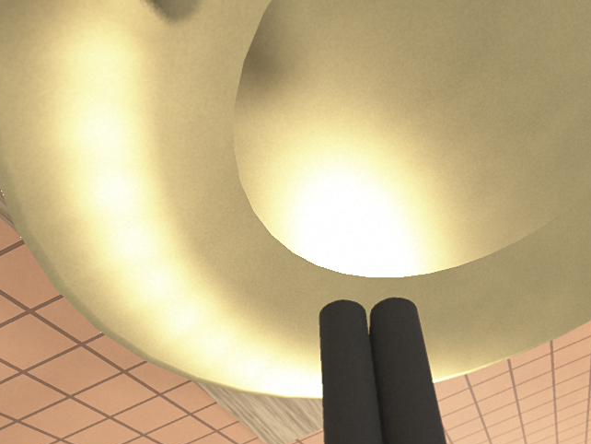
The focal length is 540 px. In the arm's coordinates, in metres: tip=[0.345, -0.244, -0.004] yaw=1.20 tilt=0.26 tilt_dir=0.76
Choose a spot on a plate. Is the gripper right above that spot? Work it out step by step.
Plate: at (323, 170)
Where the gripper would land: (309, 177)
Error right in the picture ≈ 0.004 m
Error up in the picture ≈ 0.001 m
Picture right, in the arm's axes = (cos(yaw), sin(yaw)) = (cos(1.20), sin(1.20)) = (0.362, 0.932)
Picture up, in the arm's axes = (-sin(yaw), cos(yaw)) = (-0.932, 0.362)
Move = error right · picture right + error up · picture up = 0.004 · (0.362, 0.932) + 0.001 · (-0.932, 0.362) = (0.001, 0.004) m
New position = tip + move = (0.345, -0.244) + (0.001, 0.004) = (0.346, -0.240) m
Distance to move = √(0.001² + 0.004²) = 0.004 m
Lined up (within 0.02 m)? 0.004 < 0.02, so yes
